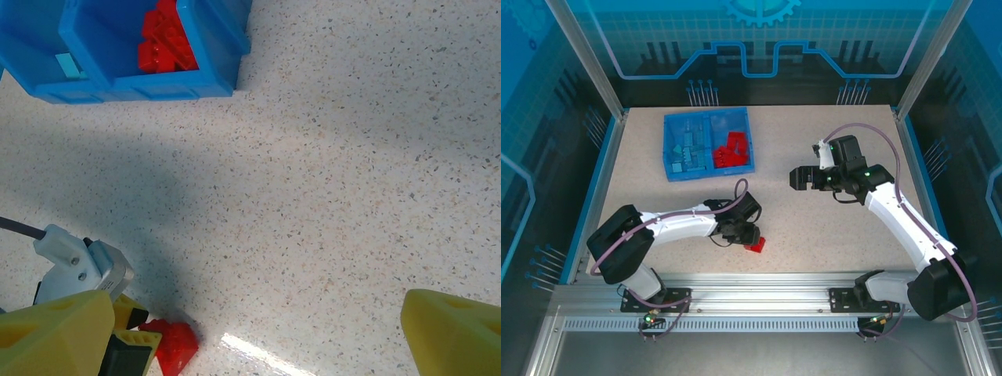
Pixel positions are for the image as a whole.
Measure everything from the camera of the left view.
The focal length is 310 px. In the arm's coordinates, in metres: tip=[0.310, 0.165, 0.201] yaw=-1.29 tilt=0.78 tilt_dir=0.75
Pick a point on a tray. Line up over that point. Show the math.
Tray: at (212, 54)
Where the gripper would land: (345, 274)
Gap right in the image ≈ -0.094 m
Gap up in the image ≈ 0.196 m
Image right, in the arm's axes = (cos(yaw), sin(yaw)) = (cos(-1.29), sin(-1.29)) = (0.277, -0.961)
Image up, in the arm's axes = (-sin(yaw), cos(yaw)) = (0.961, 0.277)
Move = gap right * image right + gap up * image up = -0.094 * (0.277, -0.961) + 0.196 * (0.961, 0.277) = (0.162, 0.145) m
Target = tip + move = (0.310, 0.165) + (0.162, 0.145) = (0.472, 0.310) m
Distance to move = sqrt(0.162^2 + 0.145^2) = 0.217 m
Lined up before moving (within 0.02 m)? 0.217 >= 0.02, so no
